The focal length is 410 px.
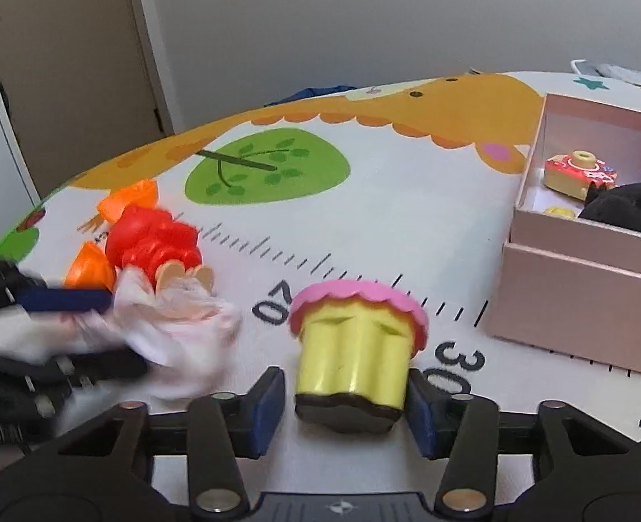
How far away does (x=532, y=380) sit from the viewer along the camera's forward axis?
15.4 cm

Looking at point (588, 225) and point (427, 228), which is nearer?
point (588, 225)

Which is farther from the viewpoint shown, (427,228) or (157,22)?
(157,22)

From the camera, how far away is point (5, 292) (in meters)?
0.177

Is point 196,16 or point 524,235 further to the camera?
point 196,16

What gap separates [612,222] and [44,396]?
23.3 centimetres

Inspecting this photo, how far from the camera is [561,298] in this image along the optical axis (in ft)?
0.479

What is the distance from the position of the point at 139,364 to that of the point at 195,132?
0.369 metres

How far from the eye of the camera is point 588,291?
0.137 m

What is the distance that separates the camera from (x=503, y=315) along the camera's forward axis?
16.7cm

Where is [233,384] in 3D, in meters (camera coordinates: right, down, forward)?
(-0.040, 0.056, 0.182)

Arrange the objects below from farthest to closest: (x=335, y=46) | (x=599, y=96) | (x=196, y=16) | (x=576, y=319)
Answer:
(x=196, y=16)
(x=335, y=46)
(x=599, y=96)
(x=576, y=319)

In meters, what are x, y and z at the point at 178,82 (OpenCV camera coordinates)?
(-0.601, -0.754, 1.577)

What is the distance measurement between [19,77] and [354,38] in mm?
1062

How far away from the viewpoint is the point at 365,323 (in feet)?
0.402

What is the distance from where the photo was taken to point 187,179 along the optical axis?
1.251ft

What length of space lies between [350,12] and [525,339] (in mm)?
1258

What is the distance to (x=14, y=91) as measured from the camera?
93.9 cm

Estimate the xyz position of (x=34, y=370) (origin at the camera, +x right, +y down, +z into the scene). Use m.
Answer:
(-0.112, 0.041, 0.131)

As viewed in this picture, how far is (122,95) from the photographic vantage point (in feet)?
4.550

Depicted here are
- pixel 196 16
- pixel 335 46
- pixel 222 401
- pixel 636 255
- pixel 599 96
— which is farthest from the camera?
pixel 196 16

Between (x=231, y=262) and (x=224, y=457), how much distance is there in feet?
0.655

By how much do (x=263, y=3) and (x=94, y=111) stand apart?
0.704 meters
